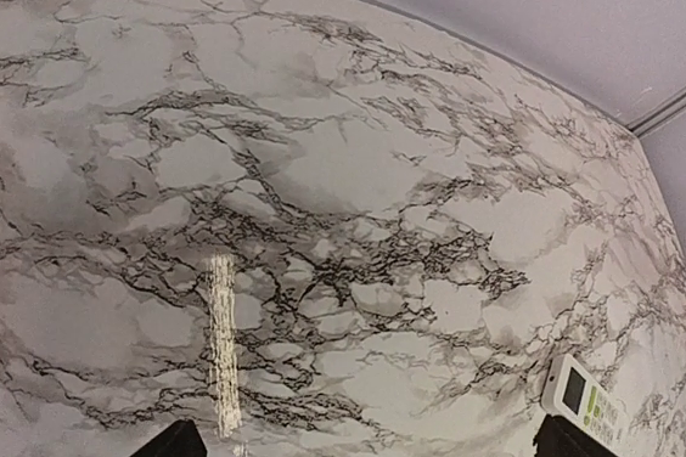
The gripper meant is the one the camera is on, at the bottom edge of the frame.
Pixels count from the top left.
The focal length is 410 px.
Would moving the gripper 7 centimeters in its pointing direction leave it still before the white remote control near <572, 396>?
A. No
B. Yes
B. Yes
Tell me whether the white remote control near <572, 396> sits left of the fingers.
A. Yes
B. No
B. No
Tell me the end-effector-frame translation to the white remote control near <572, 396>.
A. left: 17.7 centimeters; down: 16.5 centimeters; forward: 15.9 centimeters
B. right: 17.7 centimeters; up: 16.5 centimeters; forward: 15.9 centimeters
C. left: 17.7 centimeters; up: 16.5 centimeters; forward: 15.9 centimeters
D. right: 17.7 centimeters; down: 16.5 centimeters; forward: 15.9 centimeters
D. right: 17.7 centimeters; down: 16.5 centimeters; forward: 15.9 centimeters
